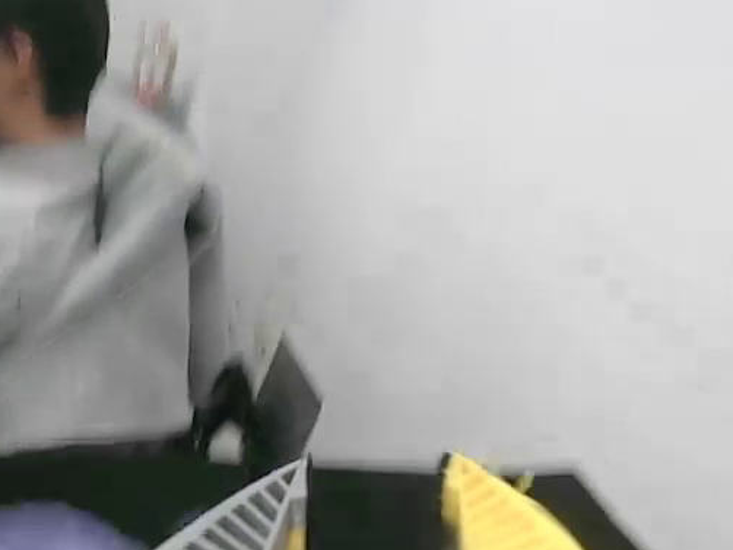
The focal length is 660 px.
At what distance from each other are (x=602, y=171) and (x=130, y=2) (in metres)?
1.486

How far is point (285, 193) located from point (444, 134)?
52.5cm

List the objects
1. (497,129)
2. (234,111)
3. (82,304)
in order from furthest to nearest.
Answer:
(234,111), (497,129), (82,304)

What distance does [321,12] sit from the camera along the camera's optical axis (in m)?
1.476

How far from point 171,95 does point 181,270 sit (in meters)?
1.280

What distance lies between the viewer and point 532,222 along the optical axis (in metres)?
0.950

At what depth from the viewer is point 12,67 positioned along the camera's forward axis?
26.08 inches

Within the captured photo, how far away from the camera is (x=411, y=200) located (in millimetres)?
1177

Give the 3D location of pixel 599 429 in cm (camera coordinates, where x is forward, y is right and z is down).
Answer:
(83.6, 29.3, 19.5)

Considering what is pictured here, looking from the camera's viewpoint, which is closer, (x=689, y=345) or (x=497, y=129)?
(x=689, y=345)

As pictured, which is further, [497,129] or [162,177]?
[497,129]

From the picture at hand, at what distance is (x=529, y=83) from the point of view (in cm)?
98.5

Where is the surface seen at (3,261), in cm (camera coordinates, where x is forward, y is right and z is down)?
(62.1, -34.1, -1.2)

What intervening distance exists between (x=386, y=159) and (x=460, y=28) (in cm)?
26.0

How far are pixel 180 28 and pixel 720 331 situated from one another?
1.627 m

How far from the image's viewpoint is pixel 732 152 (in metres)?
0.707

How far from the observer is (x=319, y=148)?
56.87 inches

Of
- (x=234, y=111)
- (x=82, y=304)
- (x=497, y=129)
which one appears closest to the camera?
(x=82, y=304)

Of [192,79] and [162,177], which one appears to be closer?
[162,177]

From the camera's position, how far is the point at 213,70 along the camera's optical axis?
186.5 centimetres

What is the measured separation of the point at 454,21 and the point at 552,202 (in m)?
0.403

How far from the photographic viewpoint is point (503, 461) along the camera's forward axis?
954mm

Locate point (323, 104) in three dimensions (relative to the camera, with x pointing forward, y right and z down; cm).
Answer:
(144.4, -9.3, -36.9)
